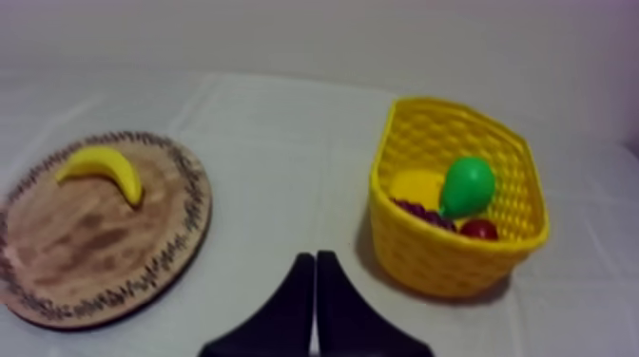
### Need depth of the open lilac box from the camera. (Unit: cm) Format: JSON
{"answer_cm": null}

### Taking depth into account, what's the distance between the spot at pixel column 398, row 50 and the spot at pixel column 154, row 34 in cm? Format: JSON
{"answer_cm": 45.2}

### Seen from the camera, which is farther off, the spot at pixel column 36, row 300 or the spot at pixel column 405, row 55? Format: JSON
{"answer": "spot at pixel column 405, row 55"}

